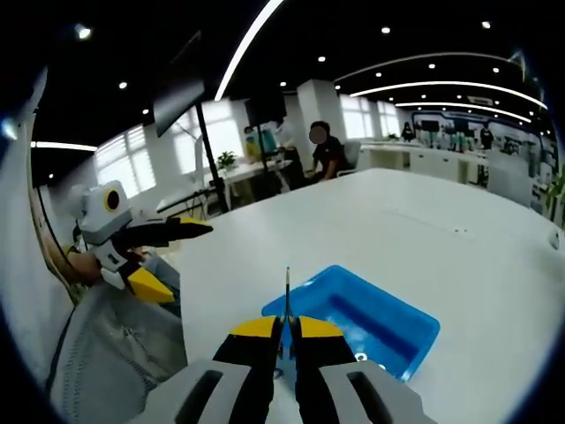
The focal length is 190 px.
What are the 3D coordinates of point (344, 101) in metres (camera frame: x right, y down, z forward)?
(1.571, -3.306, 3.938)

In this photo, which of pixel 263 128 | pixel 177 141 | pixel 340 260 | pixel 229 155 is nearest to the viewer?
pixel 340 260

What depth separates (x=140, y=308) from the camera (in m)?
0.199

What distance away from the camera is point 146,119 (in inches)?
102.95

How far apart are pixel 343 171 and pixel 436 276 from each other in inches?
73.53

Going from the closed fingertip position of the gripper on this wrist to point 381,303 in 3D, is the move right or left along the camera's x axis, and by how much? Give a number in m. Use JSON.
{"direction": "right", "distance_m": 0.108}

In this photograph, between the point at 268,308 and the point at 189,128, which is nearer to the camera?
the point at 268,308

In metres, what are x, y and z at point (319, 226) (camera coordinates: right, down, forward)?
(0.088, 0.001, 0.479)

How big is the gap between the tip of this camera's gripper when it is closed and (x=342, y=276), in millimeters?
130

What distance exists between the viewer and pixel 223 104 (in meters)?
3.287

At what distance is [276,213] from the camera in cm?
62.5

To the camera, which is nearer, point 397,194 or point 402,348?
point 402,348

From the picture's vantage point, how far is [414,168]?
202.7 centimetres

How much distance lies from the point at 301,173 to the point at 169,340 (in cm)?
241.6

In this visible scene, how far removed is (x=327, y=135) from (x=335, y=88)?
2.405 m

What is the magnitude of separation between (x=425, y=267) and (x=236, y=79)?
13.537 ft

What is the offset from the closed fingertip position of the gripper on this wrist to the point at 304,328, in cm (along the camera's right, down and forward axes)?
(0.6, -0.8, -3.7)

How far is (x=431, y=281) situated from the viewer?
8.91 inches

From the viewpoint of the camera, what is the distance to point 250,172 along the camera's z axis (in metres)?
2.048

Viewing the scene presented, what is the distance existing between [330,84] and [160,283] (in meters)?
4.328

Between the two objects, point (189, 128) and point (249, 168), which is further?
point (189, 128)

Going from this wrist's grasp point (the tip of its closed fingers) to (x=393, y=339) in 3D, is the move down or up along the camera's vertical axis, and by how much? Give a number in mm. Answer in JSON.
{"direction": "down", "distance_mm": 72}

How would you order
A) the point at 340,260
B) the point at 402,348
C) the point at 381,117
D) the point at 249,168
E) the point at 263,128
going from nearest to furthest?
1. the point at 402,348
2. the point at 340,260
3. the point at 263,128
4. the point at 249,168
5. the point at 381,117

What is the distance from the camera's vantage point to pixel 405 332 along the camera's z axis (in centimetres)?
15.4

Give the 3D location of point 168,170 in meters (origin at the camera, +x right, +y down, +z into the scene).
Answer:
(-2.434, -1.172, 3.208)

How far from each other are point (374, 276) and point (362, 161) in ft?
9.712

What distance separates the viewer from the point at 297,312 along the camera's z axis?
0.226 m
